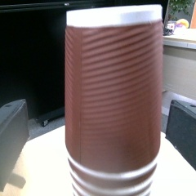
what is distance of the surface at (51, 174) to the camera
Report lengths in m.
0.457 m
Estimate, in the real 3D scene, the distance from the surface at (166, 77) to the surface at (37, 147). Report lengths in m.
1.543 m
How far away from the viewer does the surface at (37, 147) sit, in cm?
54.6 cm
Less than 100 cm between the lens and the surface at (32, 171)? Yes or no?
yes
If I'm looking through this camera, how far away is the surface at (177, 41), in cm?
158.8 cm
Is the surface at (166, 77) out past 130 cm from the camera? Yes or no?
yes
